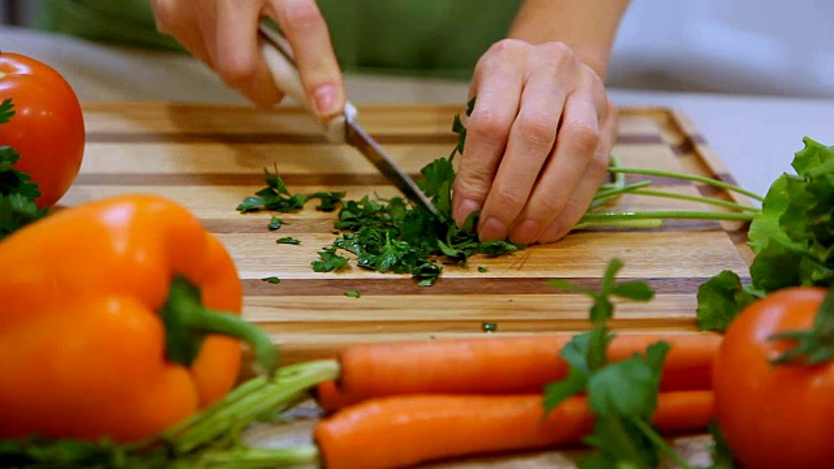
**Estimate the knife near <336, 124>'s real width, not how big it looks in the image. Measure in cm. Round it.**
About 2 cm.

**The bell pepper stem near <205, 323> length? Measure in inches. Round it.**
close to 2 in

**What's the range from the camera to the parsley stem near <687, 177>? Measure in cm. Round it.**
About 80 cm.

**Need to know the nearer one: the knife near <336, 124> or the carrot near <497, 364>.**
It looks like the carrot is nearer.

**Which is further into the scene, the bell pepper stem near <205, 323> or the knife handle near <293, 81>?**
Farther: the knife handle

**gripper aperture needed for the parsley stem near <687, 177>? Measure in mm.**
It measures about 3 mm.

